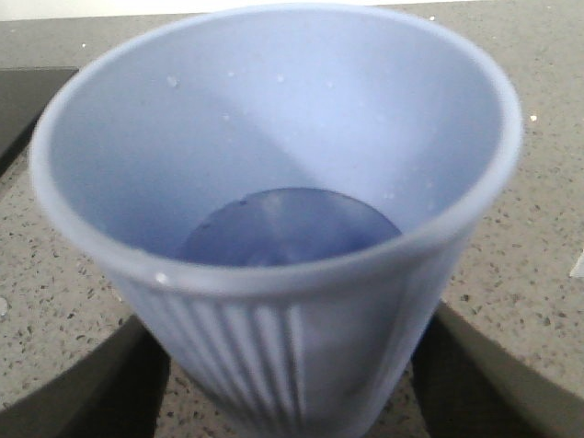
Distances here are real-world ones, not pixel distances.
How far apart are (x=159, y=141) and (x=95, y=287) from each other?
109 millimetres

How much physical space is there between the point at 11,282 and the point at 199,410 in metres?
0.106

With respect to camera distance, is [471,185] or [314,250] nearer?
[471,185]

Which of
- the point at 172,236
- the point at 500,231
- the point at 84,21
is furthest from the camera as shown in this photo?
the point at 84,21

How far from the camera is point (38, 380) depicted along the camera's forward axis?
163 mm

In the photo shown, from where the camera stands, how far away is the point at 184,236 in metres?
0.123

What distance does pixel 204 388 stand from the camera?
9.0 cm

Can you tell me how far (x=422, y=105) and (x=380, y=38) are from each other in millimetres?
19

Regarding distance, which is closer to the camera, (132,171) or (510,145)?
(510,145)

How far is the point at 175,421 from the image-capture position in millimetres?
90

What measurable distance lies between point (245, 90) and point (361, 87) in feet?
0.098

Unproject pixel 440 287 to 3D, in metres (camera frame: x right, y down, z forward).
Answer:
(0.025, 0.011, 0.076)

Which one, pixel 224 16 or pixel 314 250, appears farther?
pixel 314 250

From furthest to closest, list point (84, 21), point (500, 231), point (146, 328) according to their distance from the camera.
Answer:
point (84, 21) > point (500, 231) > point (146, 328)

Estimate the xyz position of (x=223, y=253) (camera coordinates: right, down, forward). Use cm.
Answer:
(-1.9, 1.0, 12.9)

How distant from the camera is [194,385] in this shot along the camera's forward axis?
0.337 ft

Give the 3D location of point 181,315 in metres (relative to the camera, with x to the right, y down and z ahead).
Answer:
(-0.015, 0.013, 0.062)

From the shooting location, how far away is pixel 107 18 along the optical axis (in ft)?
1.315

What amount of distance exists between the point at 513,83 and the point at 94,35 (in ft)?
1.066

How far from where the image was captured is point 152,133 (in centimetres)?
10.4

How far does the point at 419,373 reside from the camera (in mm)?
88

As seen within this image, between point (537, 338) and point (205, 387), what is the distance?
12.4 cm

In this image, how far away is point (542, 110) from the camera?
25.4cm
